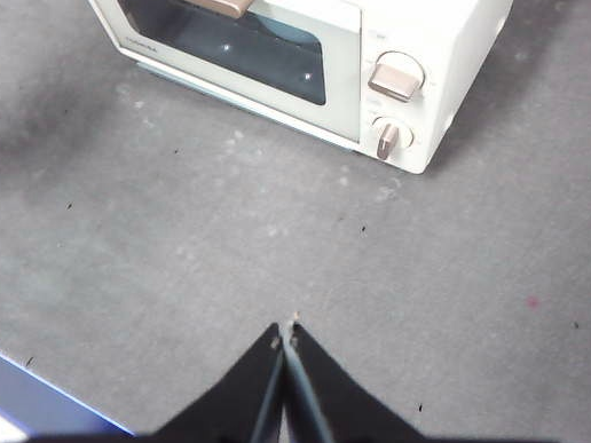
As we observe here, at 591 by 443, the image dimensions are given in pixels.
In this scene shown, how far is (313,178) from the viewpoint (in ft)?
1.697

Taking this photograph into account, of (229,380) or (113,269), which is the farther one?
(113,269)

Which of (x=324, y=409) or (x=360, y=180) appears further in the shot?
(x=360, y=180)

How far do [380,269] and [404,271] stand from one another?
0.021 metres

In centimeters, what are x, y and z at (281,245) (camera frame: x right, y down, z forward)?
(-1.4, 2.3, 49.0)

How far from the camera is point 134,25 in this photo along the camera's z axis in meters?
0.525

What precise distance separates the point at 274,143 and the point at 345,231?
0.409 ft

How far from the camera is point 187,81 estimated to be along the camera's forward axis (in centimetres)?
55.4

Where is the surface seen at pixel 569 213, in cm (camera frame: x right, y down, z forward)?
(24.8, -0.7, 47.5)

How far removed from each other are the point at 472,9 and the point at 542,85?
0.827ft

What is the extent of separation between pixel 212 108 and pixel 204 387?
11.65 inches

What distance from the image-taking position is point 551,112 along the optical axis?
0.522 metres

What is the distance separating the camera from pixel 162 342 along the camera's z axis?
1.513 ft

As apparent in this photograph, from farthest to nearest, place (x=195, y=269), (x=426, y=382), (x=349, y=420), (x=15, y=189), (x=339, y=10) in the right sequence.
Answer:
1. (x=15, y=189)
2. (x=195, y=269)
3. (x=426, y=382)
4. (x=339, y=10)
5. (x=349, y=420)

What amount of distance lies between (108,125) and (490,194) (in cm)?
40.6

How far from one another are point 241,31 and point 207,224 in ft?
0.606

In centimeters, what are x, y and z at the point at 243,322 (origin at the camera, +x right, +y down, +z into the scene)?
(-4.7, 9.1, 46.2)

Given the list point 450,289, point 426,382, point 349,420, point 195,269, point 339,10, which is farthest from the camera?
point 195,269

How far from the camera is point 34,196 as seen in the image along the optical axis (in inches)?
21.28

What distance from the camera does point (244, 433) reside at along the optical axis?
78mm

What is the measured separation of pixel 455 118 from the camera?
0.530m

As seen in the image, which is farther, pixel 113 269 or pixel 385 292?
pixel 113 269

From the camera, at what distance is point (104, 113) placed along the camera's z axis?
0.578 metres
